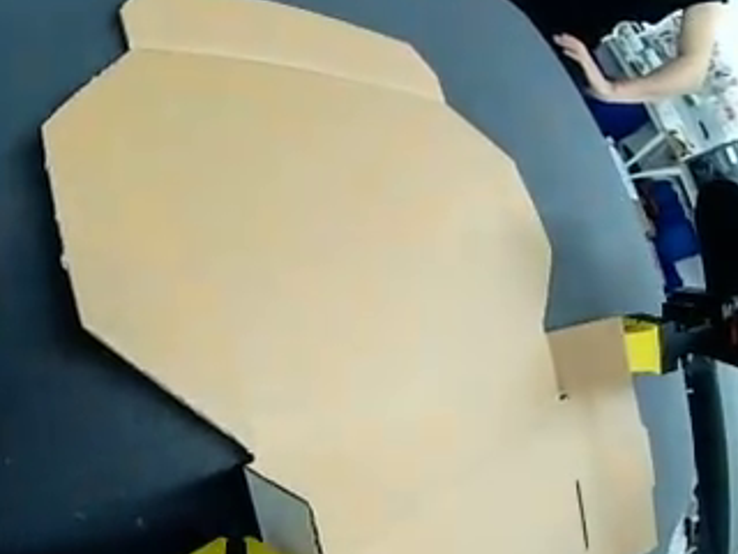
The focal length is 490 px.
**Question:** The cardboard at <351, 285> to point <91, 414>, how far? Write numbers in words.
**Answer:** Nine centimetres.

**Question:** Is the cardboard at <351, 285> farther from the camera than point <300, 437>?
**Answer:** Yes.

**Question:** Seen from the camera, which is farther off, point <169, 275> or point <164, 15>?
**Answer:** Point <164, 15>.

